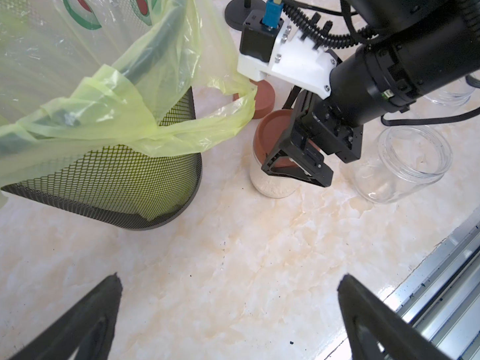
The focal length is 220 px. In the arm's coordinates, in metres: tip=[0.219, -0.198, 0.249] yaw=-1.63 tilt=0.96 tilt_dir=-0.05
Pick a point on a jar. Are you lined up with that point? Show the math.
Jar: at (394, 167)
Going straight down, the gripper lands at: (231, 289)
Offset right in the picture ≈ 0.209 m
Offset up in the picture ≈ 0.128 m
Picture right, in the arm's axes = (cos(yaw), sin(yaw)) = (cos(-1.63), sin(-1.63)) = (-0.059, -0.998)
Picture up, in the arm's axes = (-sin(yaw), cos(yaw)) = (0.998, -0.059)
Move = offset right × picture right + offset up × picture up = 0.209 × (-0.059, -0.998) + 0.128 × (0.998, -0.059) = (0.115, -0.216) m
Goal = tip + move = (0.219, -0.198) + (0.115, -0.216) = (0.334, -0.414) m
Length of the move = √(0.115² + (-0.216)²) = 0.245 m
Lined up (within 0.02 m)? 0.245 ≥ 0.02, so no
